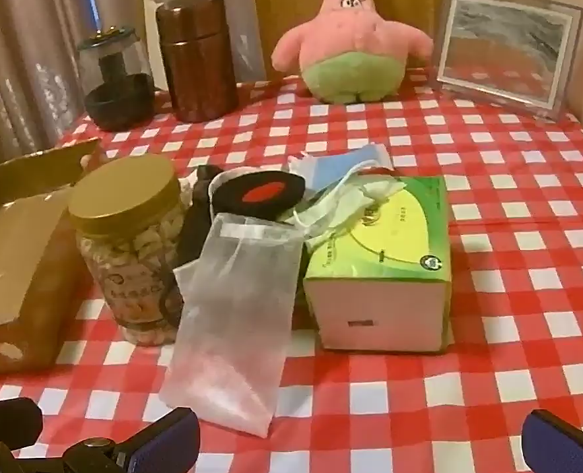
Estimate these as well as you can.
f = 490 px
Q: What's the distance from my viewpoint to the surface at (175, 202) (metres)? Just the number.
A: 0.377
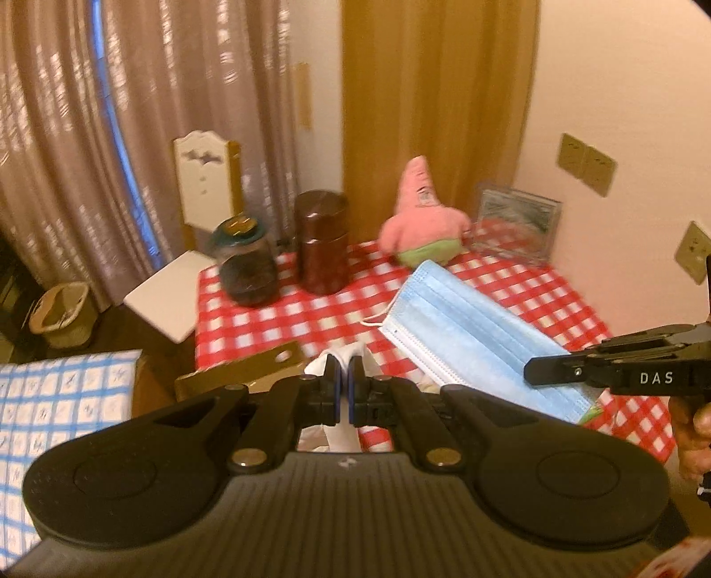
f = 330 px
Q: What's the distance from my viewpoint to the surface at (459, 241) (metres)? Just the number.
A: 0.728
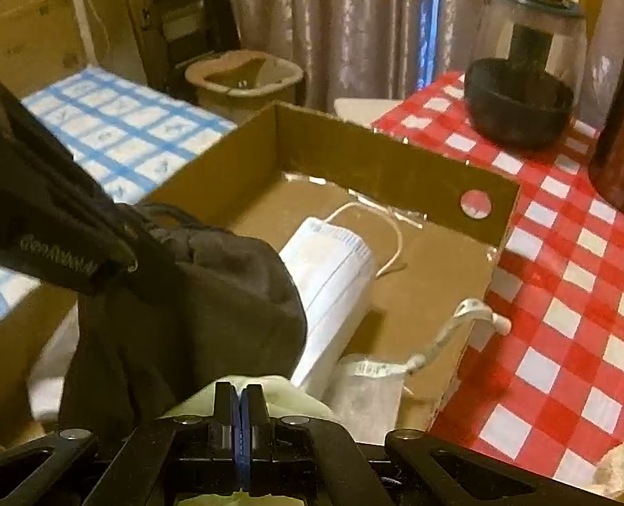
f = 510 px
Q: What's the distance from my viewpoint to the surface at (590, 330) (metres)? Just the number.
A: 0.338
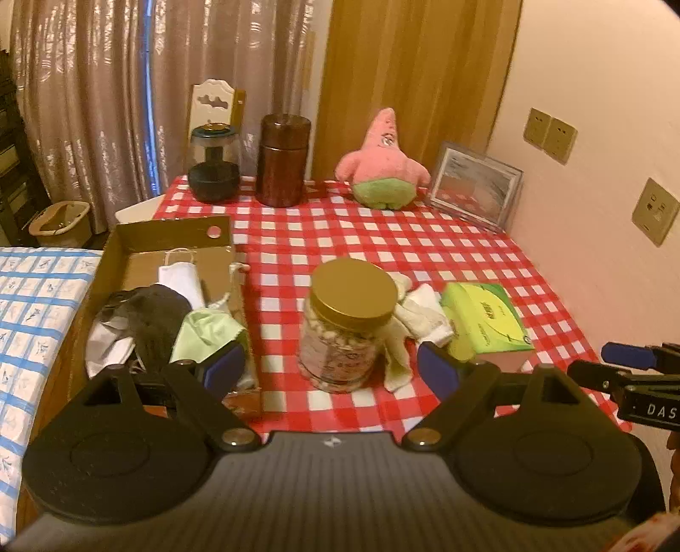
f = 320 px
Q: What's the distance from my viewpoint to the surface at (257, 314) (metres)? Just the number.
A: 0.451
